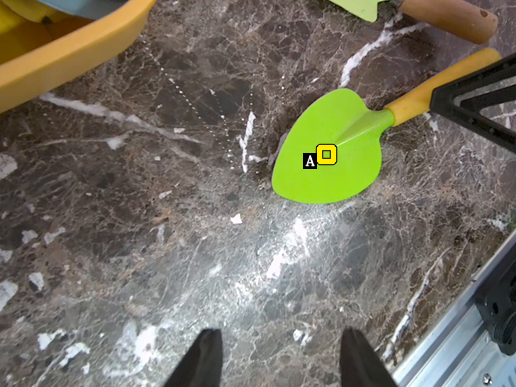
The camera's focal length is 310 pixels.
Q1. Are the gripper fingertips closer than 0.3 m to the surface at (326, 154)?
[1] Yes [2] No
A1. [1] Yes

